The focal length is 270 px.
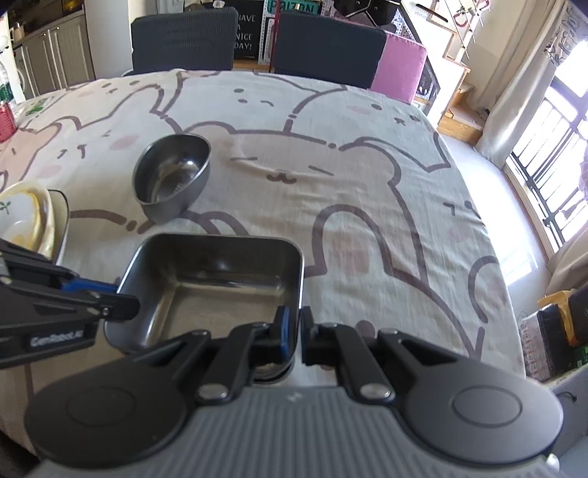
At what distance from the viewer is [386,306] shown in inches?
10.31

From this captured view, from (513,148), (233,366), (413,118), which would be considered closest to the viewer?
(233,366)

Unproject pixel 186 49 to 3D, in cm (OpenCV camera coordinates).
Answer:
(-38.0, -71.2, 72.5)

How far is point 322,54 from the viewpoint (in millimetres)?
815

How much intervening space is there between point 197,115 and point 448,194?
0.426 metres

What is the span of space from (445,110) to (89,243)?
261.3cm

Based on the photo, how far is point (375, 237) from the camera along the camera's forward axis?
12.06 inches

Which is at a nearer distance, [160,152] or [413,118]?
[160,152]

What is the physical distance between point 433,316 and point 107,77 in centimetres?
271.7

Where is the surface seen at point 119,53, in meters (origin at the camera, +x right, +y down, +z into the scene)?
(-1.413, -1.590, 1.438)

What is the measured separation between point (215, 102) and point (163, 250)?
348mm

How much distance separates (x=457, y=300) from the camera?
0.908 ft

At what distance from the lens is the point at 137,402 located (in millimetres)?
47

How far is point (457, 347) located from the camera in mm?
244

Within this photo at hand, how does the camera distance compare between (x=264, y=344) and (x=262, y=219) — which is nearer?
(x=264, y=344)

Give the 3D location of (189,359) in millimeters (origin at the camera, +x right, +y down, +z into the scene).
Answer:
(-30, 31, 70)

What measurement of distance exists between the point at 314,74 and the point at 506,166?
7.499 ft

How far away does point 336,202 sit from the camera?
327mm

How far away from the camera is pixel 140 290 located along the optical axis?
0.183 m

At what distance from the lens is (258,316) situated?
0.211m

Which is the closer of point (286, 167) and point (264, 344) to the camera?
point (264, 344)

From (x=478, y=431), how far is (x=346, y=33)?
1.060 meters

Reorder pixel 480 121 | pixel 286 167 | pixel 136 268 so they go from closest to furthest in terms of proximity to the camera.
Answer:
pixel 136 268
pixel 286 167
pixel 480 121
